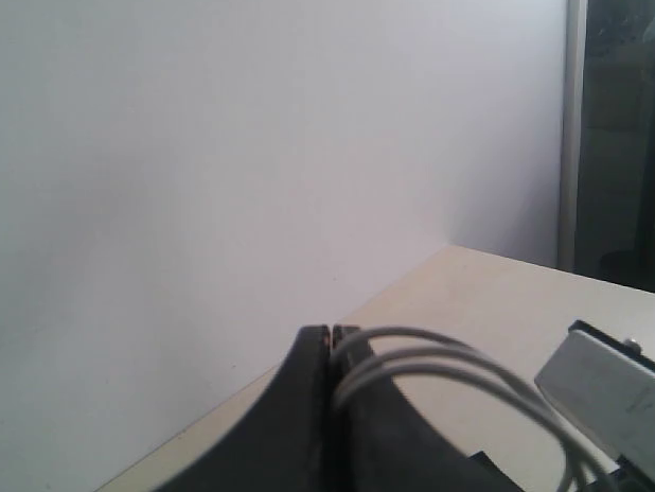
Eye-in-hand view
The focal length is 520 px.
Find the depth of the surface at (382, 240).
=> Approx. 903 mm
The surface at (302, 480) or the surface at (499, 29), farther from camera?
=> The surface at (499, 29)
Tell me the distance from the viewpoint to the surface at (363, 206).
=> Approx. 840 mm
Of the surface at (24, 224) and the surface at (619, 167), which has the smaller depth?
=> The surface at (24, 224)
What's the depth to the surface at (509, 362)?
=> Approx. 748 mm
